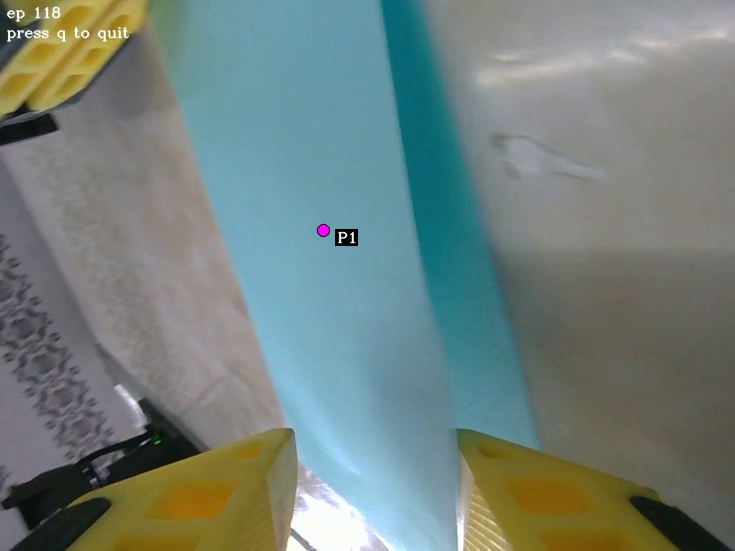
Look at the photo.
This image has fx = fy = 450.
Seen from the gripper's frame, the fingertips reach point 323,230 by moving 12 mm left, 33 mm up and 44 mm forward.
